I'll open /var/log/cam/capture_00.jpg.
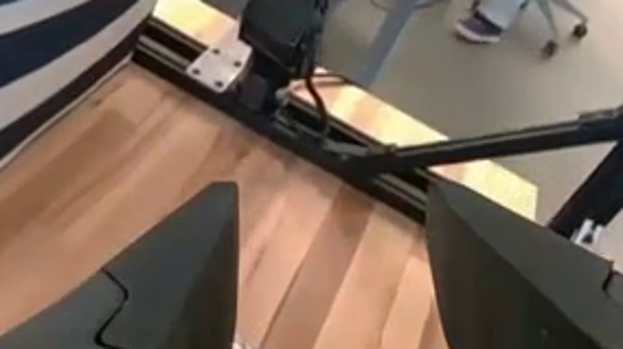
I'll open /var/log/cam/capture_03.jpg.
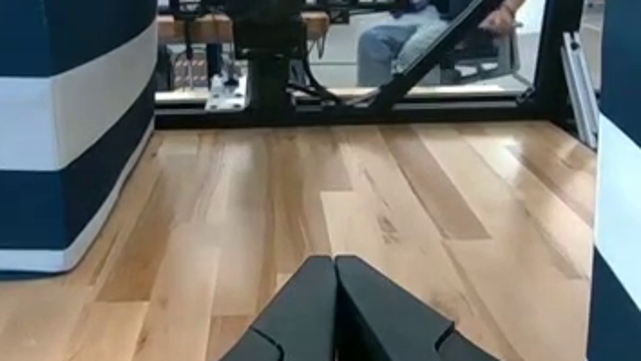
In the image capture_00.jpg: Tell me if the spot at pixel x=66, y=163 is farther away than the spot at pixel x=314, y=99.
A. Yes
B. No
B
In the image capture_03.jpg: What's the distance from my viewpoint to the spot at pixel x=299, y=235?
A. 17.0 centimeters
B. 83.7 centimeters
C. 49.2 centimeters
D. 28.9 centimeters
C
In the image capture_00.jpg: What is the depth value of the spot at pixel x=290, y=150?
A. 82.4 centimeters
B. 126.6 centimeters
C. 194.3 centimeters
A
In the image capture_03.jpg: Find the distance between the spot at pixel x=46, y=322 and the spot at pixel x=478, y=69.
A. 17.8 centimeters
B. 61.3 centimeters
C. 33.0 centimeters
B
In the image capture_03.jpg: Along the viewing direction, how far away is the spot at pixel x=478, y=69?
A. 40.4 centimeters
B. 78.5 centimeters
B
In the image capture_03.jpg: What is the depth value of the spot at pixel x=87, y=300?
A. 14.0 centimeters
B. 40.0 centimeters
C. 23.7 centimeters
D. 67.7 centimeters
B
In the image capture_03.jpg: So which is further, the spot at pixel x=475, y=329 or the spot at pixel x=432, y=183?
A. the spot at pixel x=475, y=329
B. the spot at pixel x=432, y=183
B
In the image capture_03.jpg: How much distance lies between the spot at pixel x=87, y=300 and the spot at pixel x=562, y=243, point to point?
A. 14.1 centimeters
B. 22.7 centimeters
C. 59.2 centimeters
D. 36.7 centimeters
D
